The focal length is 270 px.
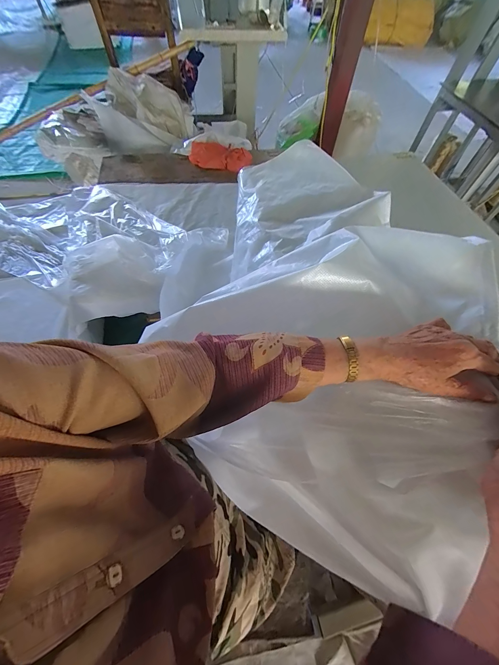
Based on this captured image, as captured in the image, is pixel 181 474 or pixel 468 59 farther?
pixel 468 59

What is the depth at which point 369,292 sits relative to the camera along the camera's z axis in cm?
38.2

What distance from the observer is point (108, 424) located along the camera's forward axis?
0.238m

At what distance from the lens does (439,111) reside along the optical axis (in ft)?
5.196

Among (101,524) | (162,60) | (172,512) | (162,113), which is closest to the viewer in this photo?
(101,524)

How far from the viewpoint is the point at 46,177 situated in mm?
1884

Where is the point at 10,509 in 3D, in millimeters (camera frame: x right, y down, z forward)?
(-150, 111, 168)

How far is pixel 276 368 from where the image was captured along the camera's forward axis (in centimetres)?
29.3

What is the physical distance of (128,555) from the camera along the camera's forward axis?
0.229m

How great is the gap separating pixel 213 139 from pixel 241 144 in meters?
0.158

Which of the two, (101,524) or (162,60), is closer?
(101,524)

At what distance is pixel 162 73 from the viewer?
1635mm

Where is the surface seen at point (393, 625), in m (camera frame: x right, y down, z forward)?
(0.126, 0.257, 0.234)

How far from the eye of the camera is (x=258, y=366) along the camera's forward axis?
298mm

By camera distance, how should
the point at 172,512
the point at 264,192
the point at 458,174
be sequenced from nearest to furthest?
the point at 172,512 → the point at 264,192 → the point at 458,174

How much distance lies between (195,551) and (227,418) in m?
0.134

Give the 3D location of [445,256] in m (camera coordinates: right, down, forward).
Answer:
(0.279, -0.109, 0.382)

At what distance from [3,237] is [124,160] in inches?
40.16

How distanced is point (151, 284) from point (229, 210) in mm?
439

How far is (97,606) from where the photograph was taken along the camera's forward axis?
0.631 feet

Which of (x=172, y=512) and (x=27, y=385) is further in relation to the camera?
(x=172, y=512)

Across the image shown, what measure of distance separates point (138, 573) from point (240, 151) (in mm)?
1361

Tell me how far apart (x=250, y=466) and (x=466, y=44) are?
7.456ft
